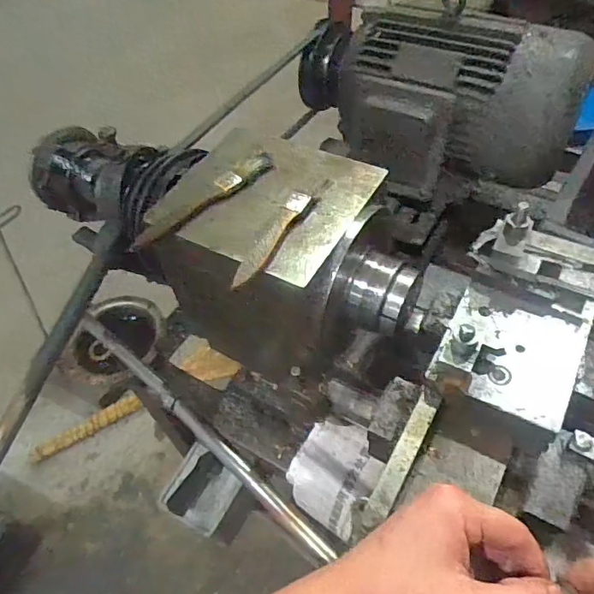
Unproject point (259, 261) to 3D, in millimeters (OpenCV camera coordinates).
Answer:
(-30, -29, 406)

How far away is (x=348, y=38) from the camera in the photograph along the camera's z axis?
723mm

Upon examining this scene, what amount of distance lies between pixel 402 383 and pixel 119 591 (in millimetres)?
1161

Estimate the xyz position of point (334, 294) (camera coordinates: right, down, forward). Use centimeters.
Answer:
(3.4, -0.2, 45.4)

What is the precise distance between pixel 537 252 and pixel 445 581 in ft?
1.063

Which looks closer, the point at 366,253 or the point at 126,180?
the point at 366,253

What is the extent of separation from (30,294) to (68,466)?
19.56 inches

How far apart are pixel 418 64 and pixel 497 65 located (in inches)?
3.71

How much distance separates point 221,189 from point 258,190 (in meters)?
0.034

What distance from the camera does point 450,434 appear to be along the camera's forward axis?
45.0cm

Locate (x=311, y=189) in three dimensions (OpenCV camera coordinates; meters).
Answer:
(0.013, -0.096, 0.448)

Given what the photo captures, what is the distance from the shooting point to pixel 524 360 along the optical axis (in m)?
0.448

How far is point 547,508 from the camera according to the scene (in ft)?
1.405

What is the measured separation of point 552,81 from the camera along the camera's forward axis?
0.581m

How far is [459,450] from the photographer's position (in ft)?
1.442

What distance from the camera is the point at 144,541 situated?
1342mm

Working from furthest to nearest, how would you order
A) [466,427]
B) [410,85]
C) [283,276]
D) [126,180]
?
[410,85], [126,180], [466,427], [283,276]

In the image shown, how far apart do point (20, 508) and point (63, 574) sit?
8.00 inches

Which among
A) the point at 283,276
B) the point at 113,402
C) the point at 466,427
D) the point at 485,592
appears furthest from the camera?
the point at 113,402

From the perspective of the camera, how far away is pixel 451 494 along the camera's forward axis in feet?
0.877

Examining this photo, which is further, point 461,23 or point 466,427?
point 461,23

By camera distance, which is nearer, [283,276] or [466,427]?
[283,276]

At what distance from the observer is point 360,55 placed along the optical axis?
66.6 centimetres
